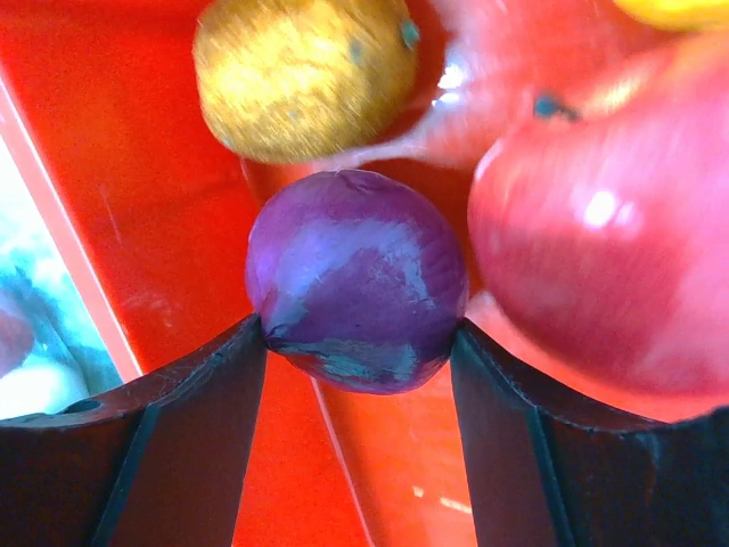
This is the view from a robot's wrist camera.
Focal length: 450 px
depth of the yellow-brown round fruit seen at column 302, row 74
approx. 0.116 m
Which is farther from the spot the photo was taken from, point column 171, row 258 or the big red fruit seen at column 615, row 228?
point column 171, row 258
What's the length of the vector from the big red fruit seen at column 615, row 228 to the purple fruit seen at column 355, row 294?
approx. 0.060 m
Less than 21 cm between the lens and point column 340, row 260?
yes
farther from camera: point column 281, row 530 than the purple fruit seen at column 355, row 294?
yes
